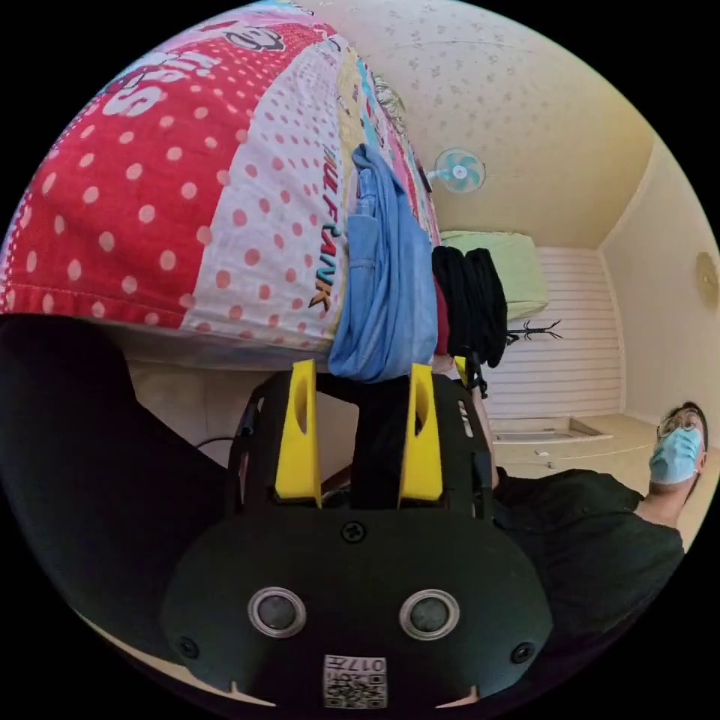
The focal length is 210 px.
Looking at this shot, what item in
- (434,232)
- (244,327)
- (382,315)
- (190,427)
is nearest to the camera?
(244,327)

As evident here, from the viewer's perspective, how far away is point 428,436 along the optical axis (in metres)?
0.078

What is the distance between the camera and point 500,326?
1.841 ft

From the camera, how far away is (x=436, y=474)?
0.066m

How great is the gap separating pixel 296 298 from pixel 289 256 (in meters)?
0.028

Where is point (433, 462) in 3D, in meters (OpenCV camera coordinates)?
(0.025, 0.034, 0.070)

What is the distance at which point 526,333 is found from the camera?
1.841m

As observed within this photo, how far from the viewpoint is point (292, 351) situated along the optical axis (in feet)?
0.553

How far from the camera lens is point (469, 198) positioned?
140.4cm

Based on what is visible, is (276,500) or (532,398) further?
(532,398)

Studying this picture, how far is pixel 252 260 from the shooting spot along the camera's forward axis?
0.091 metres

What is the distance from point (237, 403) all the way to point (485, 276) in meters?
0.918

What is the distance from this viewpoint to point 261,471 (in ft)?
0.213

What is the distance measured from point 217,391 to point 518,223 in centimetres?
282.4

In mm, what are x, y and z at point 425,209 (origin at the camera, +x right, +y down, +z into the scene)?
(319, -825, 893)

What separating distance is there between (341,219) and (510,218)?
248.2 cm

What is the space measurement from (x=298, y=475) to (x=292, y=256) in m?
0.117

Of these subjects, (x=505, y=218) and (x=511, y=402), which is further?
(x=511, y=402)

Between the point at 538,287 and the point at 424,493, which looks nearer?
the point at 424,493

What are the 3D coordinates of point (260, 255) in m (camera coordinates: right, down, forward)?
(-0.055, -0.060, 0.095)

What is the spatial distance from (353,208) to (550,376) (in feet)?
8.947

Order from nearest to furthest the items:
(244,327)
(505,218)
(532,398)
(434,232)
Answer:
(244,327), (434,232), (505,218), (532,398)

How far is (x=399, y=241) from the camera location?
0.600 feet
